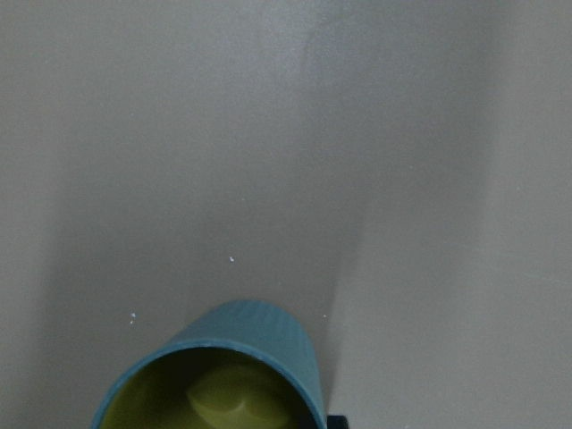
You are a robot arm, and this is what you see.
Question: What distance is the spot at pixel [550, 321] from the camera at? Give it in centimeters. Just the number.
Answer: 22.9

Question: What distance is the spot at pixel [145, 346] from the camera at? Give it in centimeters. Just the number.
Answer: 23.0

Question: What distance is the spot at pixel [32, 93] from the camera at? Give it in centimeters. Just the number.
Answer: 22.8

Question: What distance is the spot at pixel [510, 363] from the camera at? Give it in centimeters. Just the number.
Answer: 23.0

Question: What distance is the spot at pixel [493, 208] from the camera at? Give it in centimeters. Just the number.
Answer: 22.9

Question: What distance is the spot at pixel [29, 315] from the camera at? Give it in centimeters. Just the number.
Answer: 23.0

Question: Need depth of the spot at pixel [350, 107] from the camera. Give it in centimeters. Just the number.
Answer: 22.8

